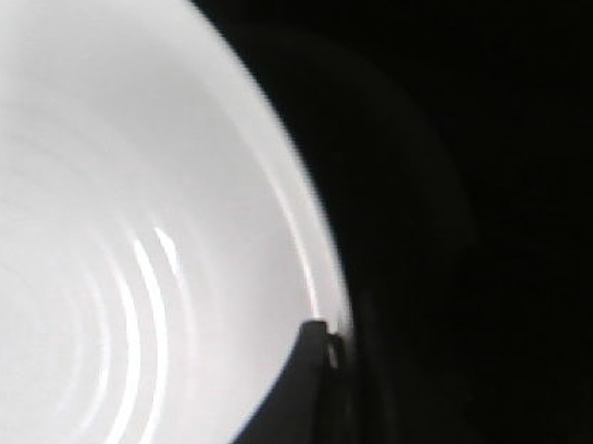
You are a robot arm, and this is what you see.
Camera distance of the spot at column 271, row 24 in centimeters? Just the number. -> 17.4
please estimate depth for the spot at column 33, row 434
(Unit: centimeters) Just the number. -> 14.1
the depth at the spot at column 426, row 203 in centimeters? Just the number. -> 16.2
